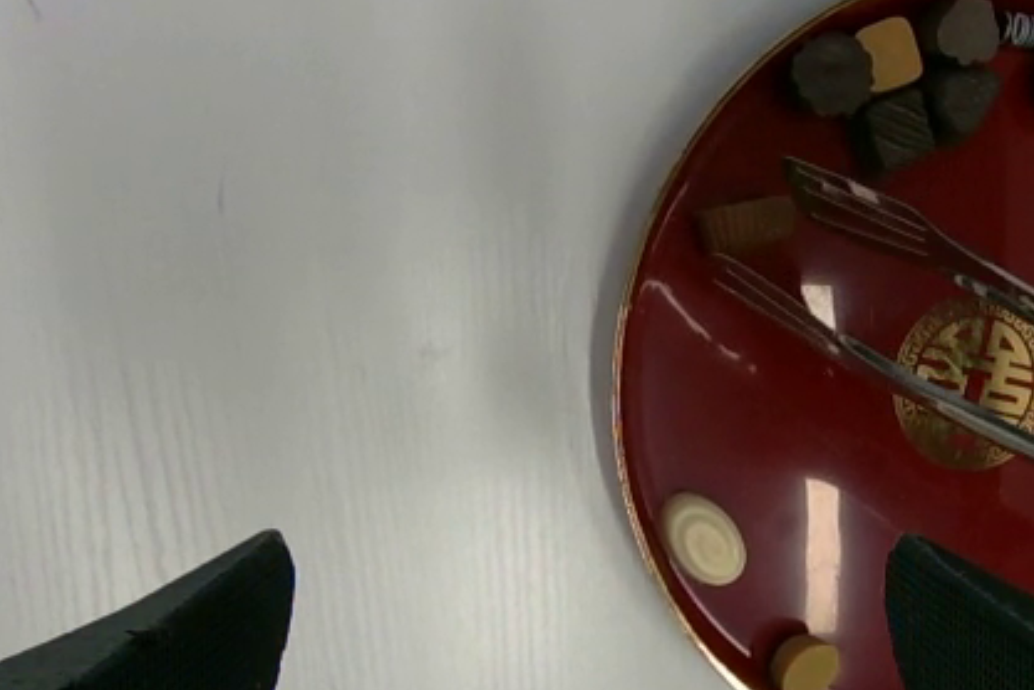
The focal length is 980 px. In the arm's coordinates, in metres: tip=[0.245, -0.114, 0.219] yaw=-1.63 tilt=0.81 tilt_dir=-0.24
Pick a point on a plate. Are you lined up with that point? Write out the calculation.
Plate: pixel (732, 415)
Where the gripper would land if lowered straight down: (483, 441)
Offset right in the picture: about 0.092 m
Offset up in the picture: about 0.008 m
Picture right, in the arm's axes = (cos(yaw), sin(yaw)) = (cos(-1.63), sin(-1.63)) = (-0.059, -0.998)
Picture up, in the arm's axes = (-sin(yaw), cos(yaw)) = (0.998, -0.059)
Move = offset right * picture right + offset up * picture up = 0.092 * (-0.059, -0.998) + 0.008 * (0.998, -0.059) = (0.003, -0.092) m
Target = tip + move = (0.245, -0.114) + (0.003, -0.092) = (0.248, -0.206) m
Distance to move = sqrt(0.003^2 + (-0.092)^2) = 0.092 m
Lined up (within 0.02 m)? 0.092 >= 0.02, so no
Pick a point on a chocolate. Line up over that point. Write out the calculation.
Chocolate: pixel (831, 73)
Where the gripper would land if lowered straight down: (483, 441)
Offset right in the picture: about 0.119 m
Offset up in the picture: about 0.129 m
Picture right, in the arm's axes = (cos(yaw), sin(yaw)) = (cos(-1.63), sin(-1.63)) = (-0.059, -0.998)
Picture up, in the arm's axes = (-sin(yaw), cos(yaw)) = (0.998, -0.059)
Move = offset right * picture right + offset up * picture up = 0.119 * (-0.059, -0.998) + 0.129 * (0.998, -0.059) = (0.122, -0.126) m
Target = tip + move = (0.245, -0.114) + (0.122, -0.126) = (0.367, -0.240) m
Distance to move = sqrt(0.122^2 + (-0.126)^2) = 0.175 m
Lined up before moving (within 0.02 m)? 0.175 >= 0.02, so no
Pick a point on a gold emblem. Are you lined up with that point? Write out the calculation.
Gold emblem: pixel (968, 346)
Where the gripper would land if lowered straight down: (483, 441)
Offset right in the picture: about 0.187 m
Offset up in the picture: about 0.035 m
Picture right, in the arm's axes = (cos(yaw), sin(yaw)) = (cos(-1.63), sin(-1.63)) = (-0.059, -0.998)
Picture up, in the arm's axes = (-sin(yaw), cos(yaw)) = (0.998, -0.059)
Move = offset right * picture right + offset up * picture up = 0.187 * (-0.059, -0.998) + 0.035 * (0.998, -0.059) = (0.024, -0.189) m
Target = tip + move = (0.245, -0.114) + (0.024, -0.189) = (0.269, -0.303) m
Distance to move = sqrt(0.024^2 + (-0.189)^2) = 0.191 m
Lined up (within 0.02 m)? 0.191 >= 0.02, so no
